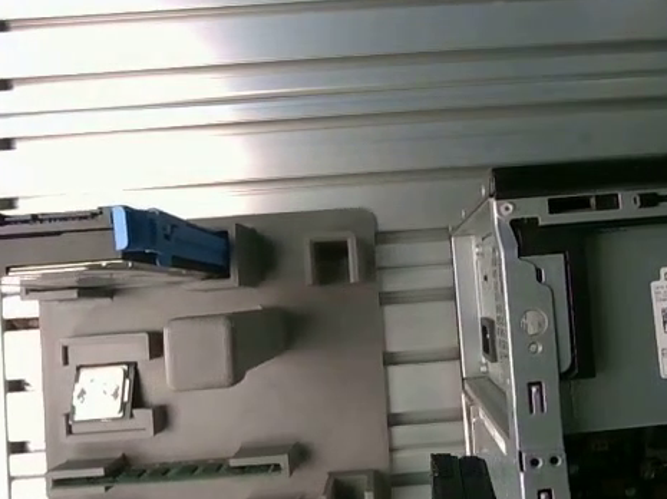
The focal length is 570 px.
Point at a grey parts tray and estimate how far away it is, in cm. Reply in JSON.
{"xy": [261, 390], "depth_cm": 36.4}
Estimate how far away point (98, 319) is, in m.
0.361
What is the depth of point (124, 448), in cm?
35.9
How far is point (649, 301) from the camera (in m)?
0.219
